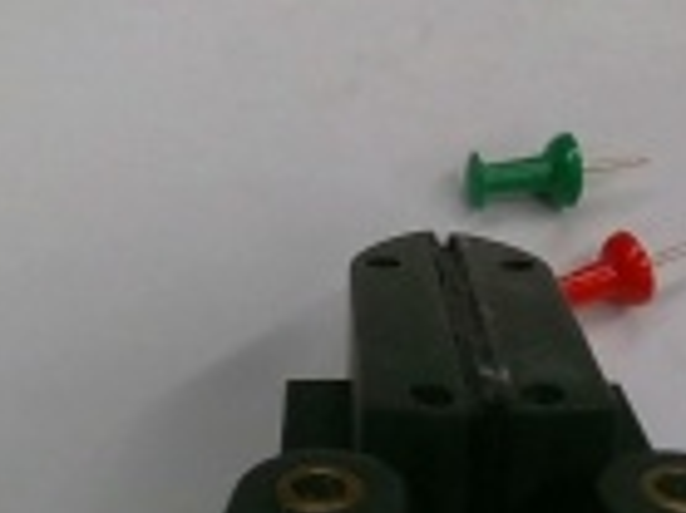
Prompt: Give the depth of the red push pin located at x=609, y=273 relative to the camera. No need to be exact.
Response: about 0.12m

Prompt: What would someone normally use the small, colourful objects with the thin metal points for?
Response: They are normally used to pin paper or notes to a board or wall.

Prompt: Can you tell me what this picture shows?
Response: A green push pin and a red push pin lie on a plain pale surface, with a black gripper in the foreground partly covering the red one.

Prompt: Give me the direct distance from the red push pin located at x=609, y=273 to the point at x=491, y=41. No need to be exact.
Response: about 0.04m

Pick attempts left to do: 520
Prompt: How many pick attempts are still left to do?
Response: 520 pick attempts

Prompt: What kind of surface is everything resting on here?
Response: A plain, pale grey or white surface.

